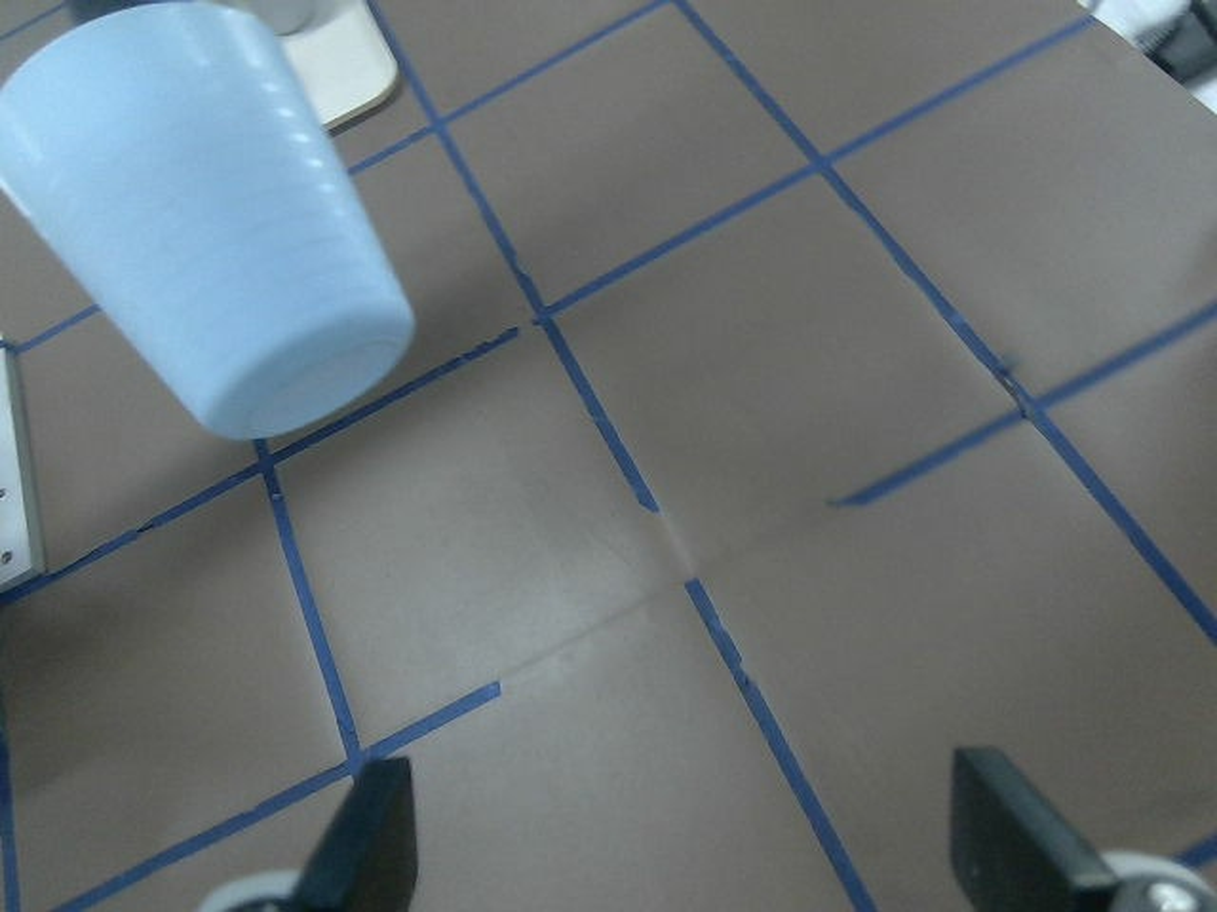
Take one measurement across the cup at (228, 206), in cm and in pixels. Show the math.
True size ≈ 7.9 cm
Endpoints: (83, 283), (334, 151)
Size in pixels = √((334 - 83)² + (283 - 151)²) = 284 px
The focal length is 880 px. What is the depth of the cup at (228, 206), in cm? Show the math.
Distance = focal length × true size / size in pixels = 880 × 7.9 / 284 = 24.5 cm
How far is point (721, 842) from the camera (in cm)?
49.0
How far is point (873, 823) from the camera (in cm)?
47.7
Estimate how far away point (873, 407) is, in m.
0.577
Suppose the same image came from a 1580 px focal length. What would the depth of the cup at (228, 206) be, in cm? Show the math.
Distance = focal length × true size / size in pixels = 1580 × 7.9 / 284 = 44.0 cm
